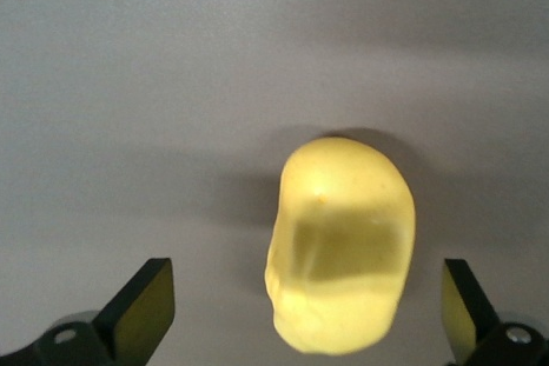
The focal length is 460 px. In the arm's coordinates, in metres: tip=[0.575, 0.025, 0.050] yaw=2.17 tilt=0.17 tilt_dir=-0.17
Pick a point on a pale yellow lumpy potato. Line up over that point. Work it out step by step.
Pale yellow lumpy potato: pixel (339, 253)
Where the gripper would land: (308, 289)
Error right in the picture ≈ 0.012 m
Error up in the picture ≈ 0.015 m
Picture right, in the arm's axes = (cos(yaw), sin(yaw)) = (cos(2.17), sin(2.17)) = (-0.564, 0.826)
Picture up, in the arm's axes = (-sin(yaw), cos(yaw)) = (-0.826, -0.564)
Move = error right × picture right + error up × picture up = 0.012 × (-0.564, 0.826) + 0.015 × (-0.826, -0.564) = (-0.019, 0.001) m
New position = tip + move = (0.575, 0.025) + (-0.019, 0.001) = (0.556, 0.026) m
Length of the move = √((-0.019)² + 0.001²) = 0.019 m
Lined up before the move (within 0.02 m)? 0.019 < 0.02, so yes
